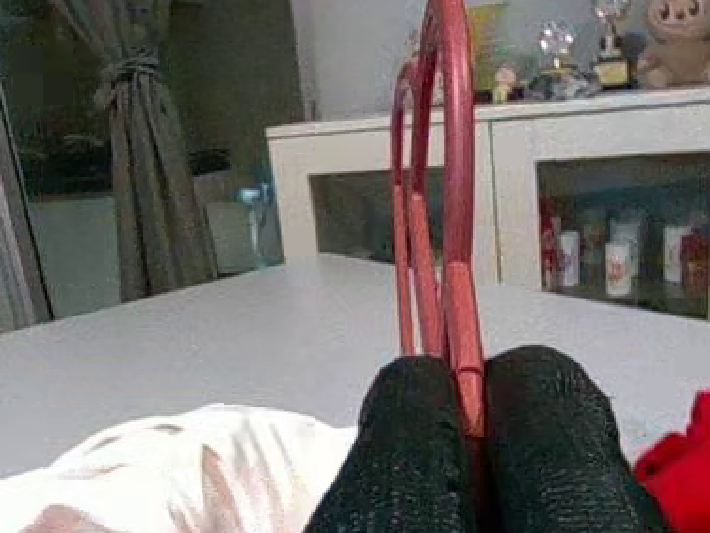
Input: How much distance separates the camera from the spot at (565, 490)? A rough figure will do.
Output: 0.06 m
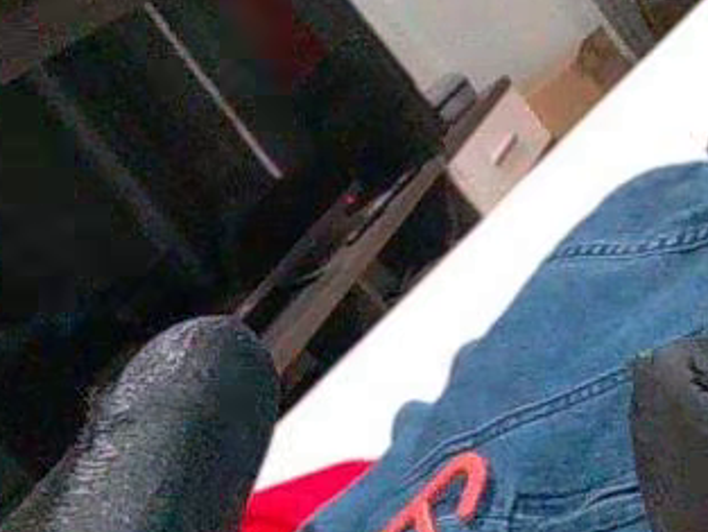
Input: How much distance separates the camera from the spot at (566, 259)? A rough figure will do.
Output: 0.44 m
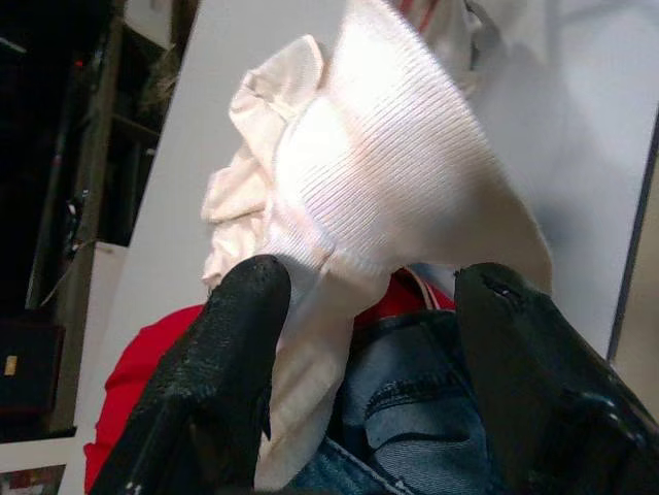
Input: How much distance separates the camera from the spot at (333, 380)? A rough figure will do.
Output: 0.17 m
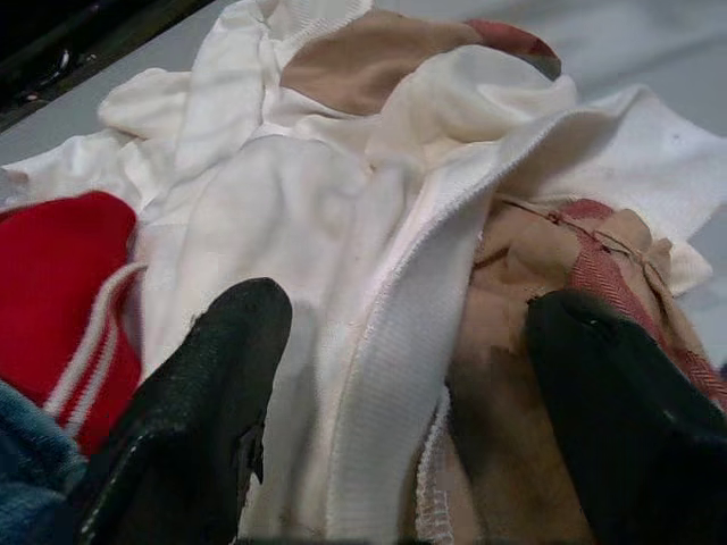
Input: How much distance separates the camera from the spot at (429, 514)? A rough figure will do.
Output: 0.09 m
